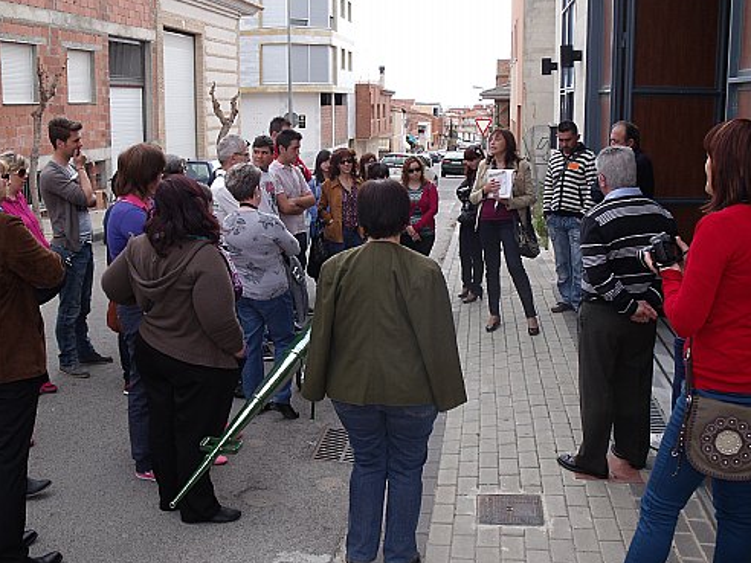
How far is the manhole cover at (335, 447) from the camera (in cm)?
574.6
